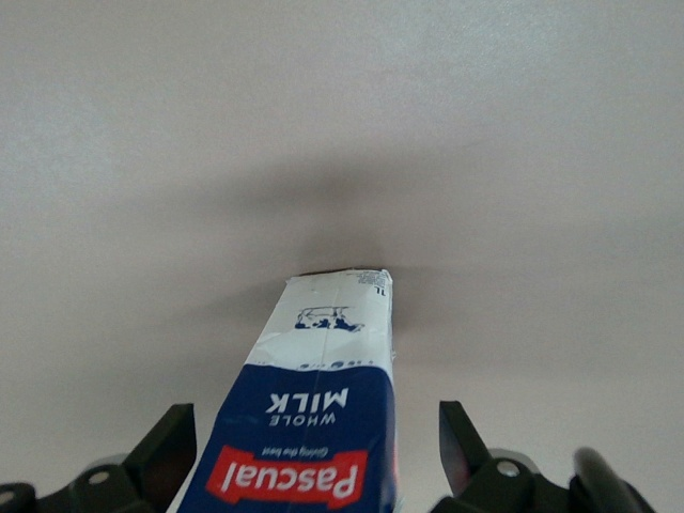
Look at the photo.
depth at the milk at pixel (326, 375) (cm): 16.6
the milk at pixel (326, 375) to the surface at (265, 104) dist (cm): 18.2
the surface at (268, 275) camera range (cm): 30.6
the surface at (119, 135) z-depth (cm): 28.3
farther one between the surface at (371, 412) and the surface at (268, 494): surface at (371, 412)
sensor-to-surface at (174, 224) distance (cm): 30.1
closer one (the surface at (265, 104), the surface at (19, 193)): surface at (265, 104)
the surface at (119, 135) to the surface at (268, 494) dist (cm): 26.2
